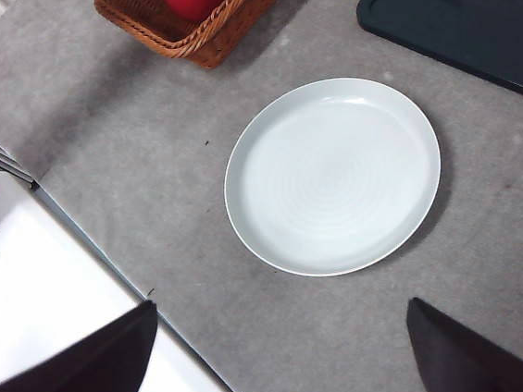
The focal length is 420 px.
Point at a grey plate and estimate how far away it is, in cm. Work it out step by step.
Pixel: (333, 176)
Opposite edges: (232, 227), (432, 127)
Apparent span = sqrt((432 - 232)**2 + (227 - 127)**2) = 224 px
Physical span ~ 18.4 cm
Depth = focal length * physical span / apparent span = 420 * 18.4 / 224 = 34.5 cm
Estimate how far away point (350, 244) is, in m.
0.337
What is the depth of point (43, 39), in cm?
59.5
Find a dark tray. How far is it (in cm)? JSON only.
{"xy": [479, 33], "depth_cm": 36.8}
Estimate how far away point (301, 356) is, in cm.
32.2
